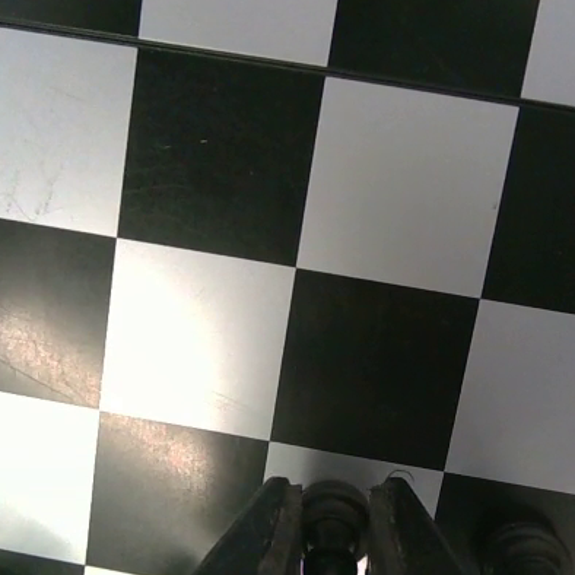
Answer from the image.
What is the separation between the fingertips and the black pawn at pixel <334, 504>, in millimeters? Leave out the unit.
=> 2
